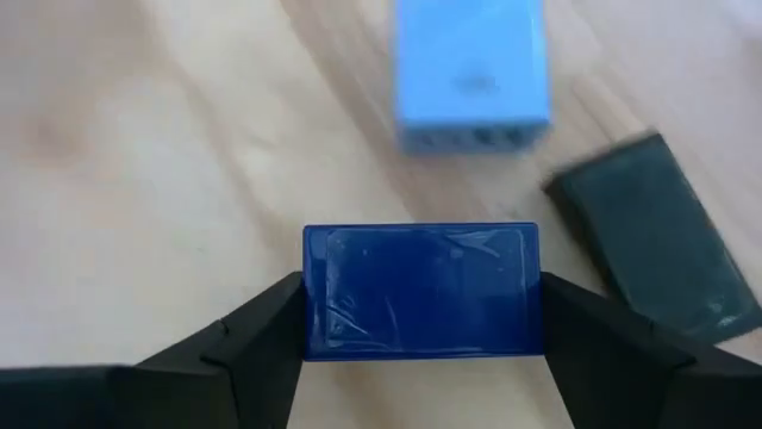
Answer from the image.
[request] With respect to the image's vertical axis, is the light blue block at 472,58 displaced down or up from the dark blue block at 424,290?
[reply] up
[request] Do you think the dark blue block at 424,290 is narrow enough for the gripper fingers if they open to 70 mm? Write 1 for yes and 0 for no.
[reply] 1
